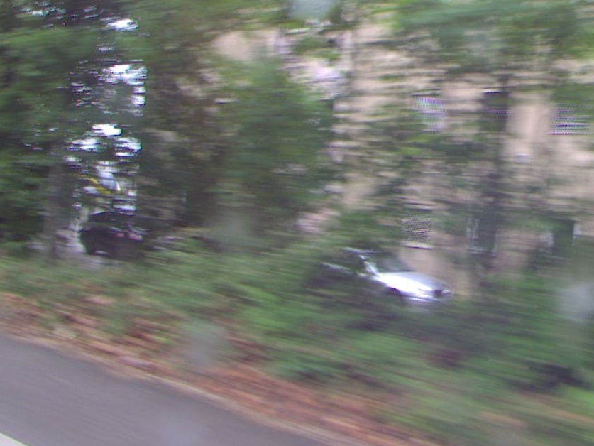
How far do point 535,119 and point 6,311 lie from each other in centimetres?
1265

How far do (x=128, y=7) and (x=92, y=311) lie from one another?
2.95m

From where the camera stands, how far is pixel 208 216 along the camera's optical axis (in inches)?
341

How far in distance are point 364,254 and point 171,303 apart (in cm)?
185

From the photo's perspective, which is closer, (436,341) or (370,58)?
(436,341)

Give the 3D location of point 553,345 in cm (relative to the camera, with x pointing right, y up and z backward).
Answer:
(179, -83, -468)

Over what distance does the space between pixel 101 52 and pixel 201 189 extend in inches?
72.8

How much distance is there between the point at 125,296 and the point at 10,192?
3.74 metres

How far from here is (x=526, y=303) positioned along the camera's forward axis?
4949mm

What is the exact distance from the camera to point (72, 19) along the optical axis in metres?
9.82

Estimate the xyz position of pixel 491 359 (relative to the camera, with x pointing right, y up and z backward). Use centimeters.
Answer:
(193, -131, -676)

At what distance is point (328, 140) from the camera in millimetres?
7518

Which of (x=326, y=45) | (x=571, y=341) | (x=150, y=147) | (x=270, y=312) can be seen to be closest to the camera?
(x=571, y=341)

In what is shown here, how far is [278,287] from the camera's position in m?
6.65

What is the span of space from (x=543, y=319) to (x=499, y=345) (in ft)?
1.37

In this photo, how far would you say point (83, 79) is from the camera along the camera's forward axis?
989 cm

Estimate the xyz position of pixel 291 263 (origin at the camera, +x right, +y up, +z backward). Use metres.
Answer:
(-0.03, -0.37, -6.77)

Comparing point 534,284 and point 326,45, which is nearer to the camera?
point 534,284

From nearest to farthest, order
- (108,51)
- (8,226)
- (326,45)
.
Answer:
(326,45)
(108,51)
(8,226)

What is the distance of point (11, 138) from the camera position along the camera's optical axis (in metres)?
10.7

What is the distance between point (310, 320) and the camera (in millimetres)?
5768

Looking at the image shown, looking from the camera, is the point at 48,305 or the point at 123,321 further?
the point at 48,305

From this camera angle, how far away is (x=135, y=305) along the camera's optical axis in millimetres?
7083
